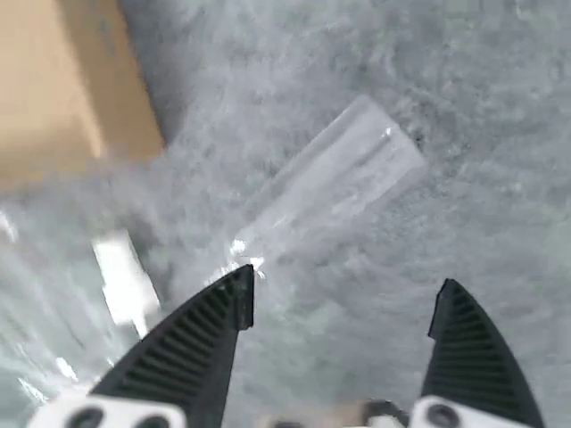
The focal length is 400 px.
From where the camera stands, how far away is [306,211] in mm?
209

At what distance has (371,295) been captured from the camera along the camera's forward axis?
215mm

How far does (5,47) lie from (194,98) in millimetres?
84

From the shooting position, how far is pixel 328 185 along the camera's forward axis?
0.674 ft

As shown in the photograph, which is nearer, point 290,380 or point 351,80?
point 351,80

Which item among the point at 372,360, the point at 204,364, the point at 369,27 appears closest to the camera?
the point at 204,364

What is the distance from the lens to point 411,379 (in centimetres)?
22.3

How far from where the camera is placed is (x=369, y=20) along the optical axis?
19.0 centimetres

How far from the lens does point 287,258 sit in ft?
0.702

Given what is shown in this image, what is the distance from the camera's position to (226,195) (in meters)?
0.211

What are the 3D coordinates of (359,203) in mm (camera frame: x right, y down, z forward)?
(33, -5, 206)

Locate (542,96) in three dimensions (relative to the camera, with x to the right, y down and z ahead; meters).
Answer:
(0.118, -0.056, 0.192)

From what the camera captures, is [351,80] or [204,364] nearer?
[204,364]

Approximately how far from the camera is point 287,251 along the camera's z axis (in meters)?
0.213

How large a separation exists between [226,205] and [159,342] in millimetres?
125

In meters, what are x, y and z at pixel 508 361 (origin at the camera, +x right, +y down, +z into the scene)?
(0.048, 0.033, 0.089)

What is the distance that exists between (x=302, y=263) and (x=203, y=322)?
0.383 ft

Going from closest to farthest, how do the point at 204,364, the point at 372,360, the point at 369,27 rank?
the point at 204,364
the point at 369,27
the point at 372,360

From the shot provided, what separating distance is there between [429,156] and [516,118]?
1.73 inches

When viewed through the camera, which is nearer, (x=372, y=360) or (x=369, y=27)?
(x=369, y=27)

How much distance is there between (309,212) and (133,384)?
14.0 centimetres

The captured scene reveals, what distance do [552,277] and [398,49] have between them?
14.0 cm

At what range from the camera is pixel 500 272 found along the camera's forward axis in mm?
209
